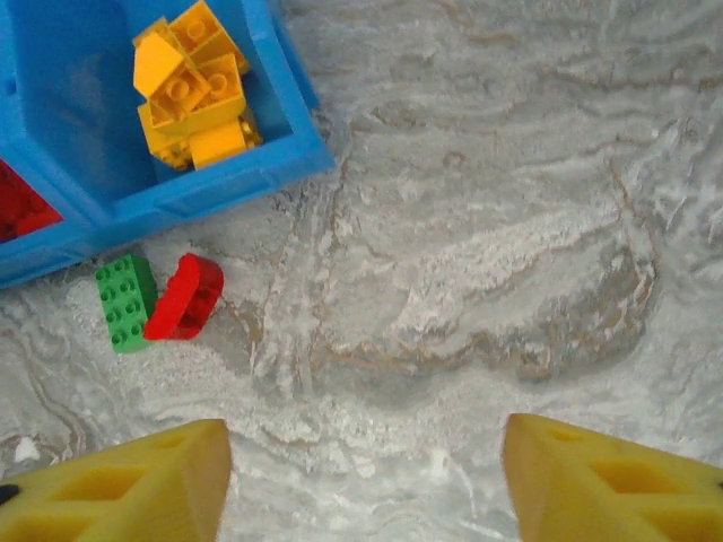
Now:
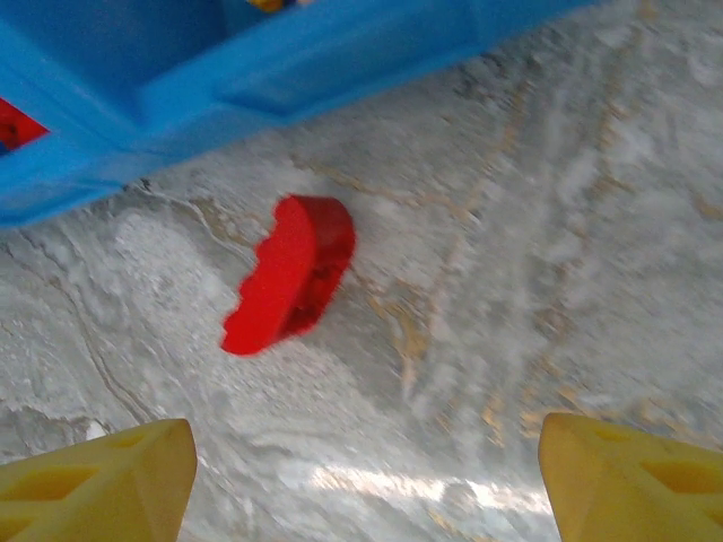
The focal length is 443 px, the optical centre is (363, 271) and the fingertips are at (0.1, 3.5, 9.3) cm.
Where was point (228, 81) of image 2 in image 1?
[161, 199]
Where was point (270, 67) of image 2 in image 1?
[183, 193]
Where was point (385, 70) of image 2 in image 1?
[235, 196]
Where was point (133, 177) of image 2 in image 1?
[89, 255]
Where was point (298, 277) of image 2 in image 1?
[191, 293]
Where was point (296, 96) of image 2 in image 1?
[193, 207]
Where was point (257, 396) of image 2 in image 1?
[161, 385]
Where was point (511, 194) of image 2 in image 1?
[298, 252]
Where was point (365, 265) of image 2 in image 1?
[229, 294]
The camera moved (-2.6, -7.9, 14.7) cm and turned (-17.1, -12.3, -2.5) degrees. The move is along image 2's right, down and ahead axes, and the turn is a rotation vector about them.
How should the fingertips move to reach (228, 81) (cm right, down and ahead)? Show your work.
Match in image 1: (161, 199)
Lens distortion: small
With the camera's turn undone = (161, 199) rotated by (17.1, 12.3, 2.5) degrees = (260, 55)
Shift in x = 260 − 228 = 32 px
Pixels from centre = 260 − 363 = -103 px
Depth = (focal length × move right − pixels from centre × move ahead) ÷ shift = (443 × (-2.6) − (-103) × 14.7) ÷ 32 = (-1151.8 − (-1514.1)) ÷ 32 = 362.3 ÷ 32 = 11.3 cm
Right of the camera = (x − centre x) × depth ÷ focal length = (228 − 363) × 11.3 ÷ 443 = -3.4 cm
Down from the camera = (y − centre y) × depth ÷ focal length = (81 − 271) × 11.3 ÷ 443 = -4.8 cm
Offset = (right, down, depth) − fingertips = (-3.4, -4.8, 11.3) − (0.1, 3.5, 9.3) = (-3.5, -8.3, 2.0) cm
Between the fingers? no
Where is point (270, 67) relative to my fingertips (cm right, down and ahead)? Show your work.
Match in image 1: (183, 193)
Lens distortion: small
With the camera's turn undone = (183, 193) rotated by (17.1, 12.3, 2.5) degrees = (281, 48)
Shift in y = 48 − 67 = -19 px
Pixels from centre = 48 − 271 = -223 px
Depth = (focal length × move down − pixels from centre × move ahead) ÷ shift = (443 × (-7.9) − (-223) × 14.7) ÷ (-19) = (-3499.7 − (-3278.1)) ÷ (-19) = -221.6 ÷ (-19) = 11.7 cm
Right of the camera = (x − centre x) × depth ÷ focal length = (270 − 363) × 11.7 ÷ 443 = -2.5 cm
Down from the camera = (y − centre y) × depth ÷ focal length = (67 − 271) × 11.7 ÷ 443 = -5.4 cm
Offset = (right, down, depth) − fingertips = (-2.5, -5.4, 11.7) − (0.1, 3.5, 9.3) = (-2.6, -8.9, 2.4) cm
Between the fingers? no
